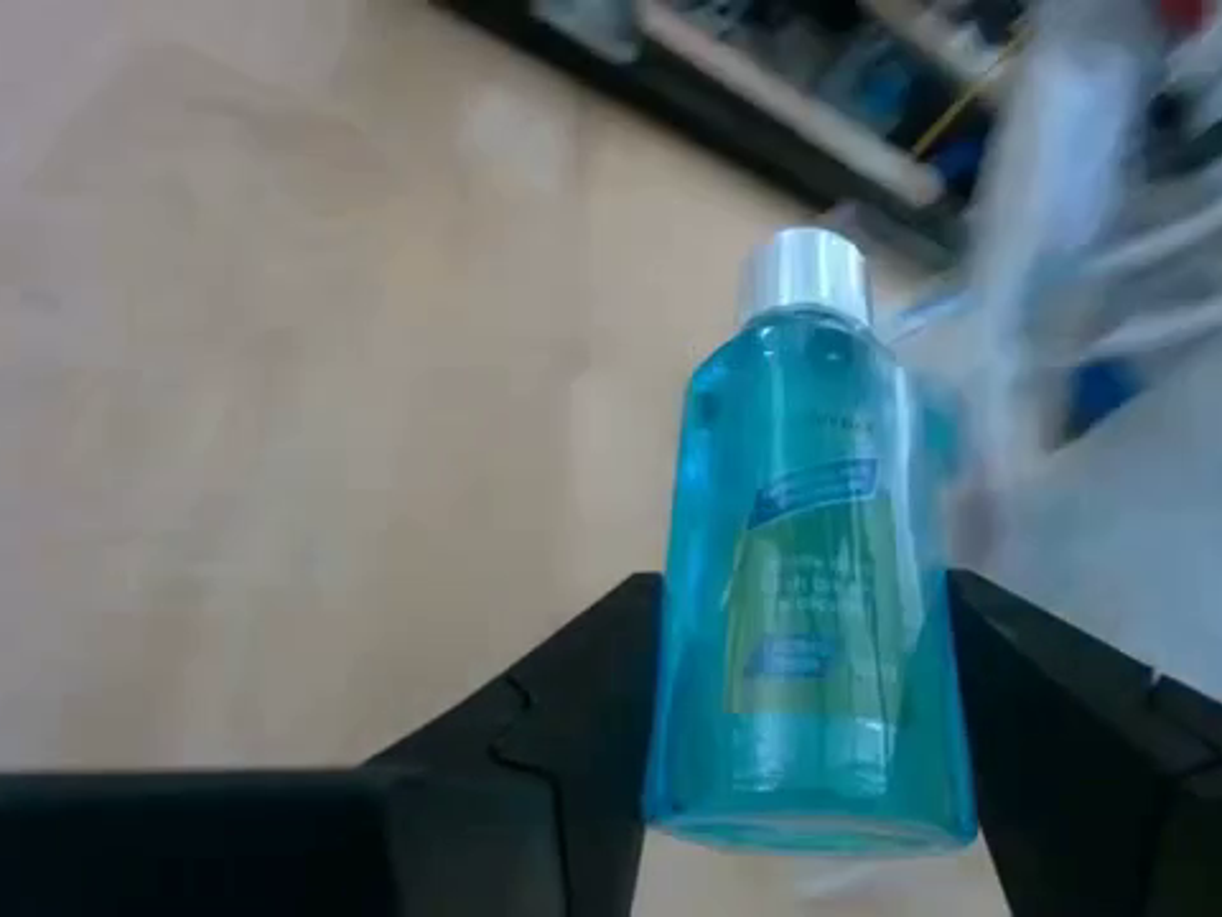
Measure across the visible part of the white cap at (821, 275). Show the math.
Physical size: about 1.7 cm
Edge pixels: (747, 274), (864, 276)
Apparent size = sqrt((864 - 747)^2 + (276 - 274)^2) = 117 px
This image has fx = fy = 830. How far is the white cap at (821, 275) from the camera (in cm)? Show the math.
Depth = focal length * physical size / apparent size = 830 * 1.7 / 117 = 12.1 cm
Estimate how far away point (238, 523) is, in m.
0.169
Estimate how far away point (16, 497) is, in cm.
14.7
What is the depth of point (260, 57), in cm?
26.8
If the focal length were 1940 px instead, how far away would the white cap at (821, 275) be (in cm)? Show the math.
Depth = focal length * physical size / apparent size = 1940 * 1.7 / 117 = 28.2 cm
